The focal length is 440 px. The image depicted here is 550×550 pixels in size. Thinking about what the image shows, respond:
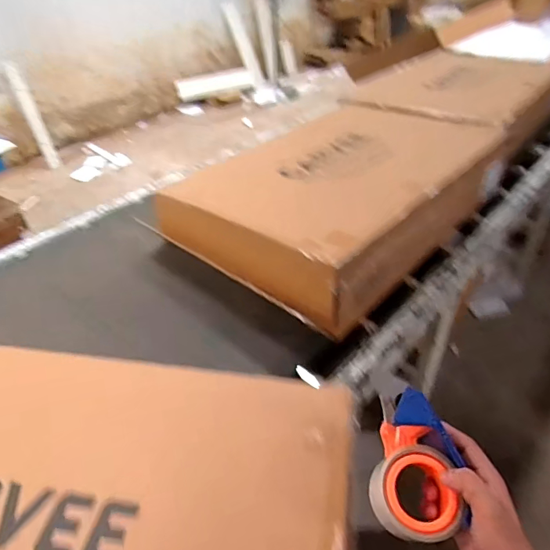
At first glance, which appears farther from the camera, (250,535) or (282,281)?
(282,281)

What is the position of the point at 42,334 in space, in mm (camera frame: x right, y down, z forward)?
(-554, 142, 1051)

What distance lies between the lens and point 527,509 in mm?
1547

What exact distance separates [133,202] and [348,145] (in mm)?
743

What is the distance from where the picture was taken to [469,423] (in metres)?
1.74

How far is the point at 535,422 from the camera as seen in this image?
65.94 inches

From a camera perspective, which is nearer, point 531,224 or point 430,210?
point 430,210

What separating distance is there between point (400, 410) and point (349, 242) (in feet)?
1.53

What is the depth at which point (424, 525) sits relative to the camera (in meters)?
0.44

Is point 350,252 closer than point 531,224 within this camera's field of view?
Yes

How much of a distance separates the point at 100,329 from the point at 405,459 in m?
0.82

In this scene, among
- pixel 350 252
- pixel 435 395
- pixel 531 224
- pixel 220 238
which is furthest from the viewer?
pixel 531 224

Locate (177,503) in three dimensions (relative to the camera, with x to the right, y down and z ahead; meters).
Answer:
(-0.122, 0.286, 0.552)

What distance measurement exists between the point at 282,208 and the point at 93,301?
53.6 cm

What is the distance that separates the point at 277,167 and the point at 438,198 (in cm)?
44.0

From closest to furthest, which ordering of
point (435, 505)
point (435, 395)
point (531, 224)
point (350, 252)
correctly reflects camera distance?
point (435, 505), point (350, 252), point (435, 395), point (531, 224)

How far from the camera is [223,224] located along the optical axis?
104.0 cm

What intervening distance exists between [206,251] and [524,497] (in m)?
1.45

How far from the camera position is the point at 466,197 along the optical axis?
4.061 feet

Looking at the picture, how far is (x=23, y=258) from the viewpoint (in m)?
1.29

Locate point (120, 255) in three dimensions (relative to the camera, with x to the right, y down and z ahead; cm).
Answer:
(-42.5, -5.3, 121.3)

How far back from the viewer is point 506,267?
2.31 meters

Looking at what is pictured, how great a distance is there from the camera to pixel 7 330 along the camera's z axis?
1055mm
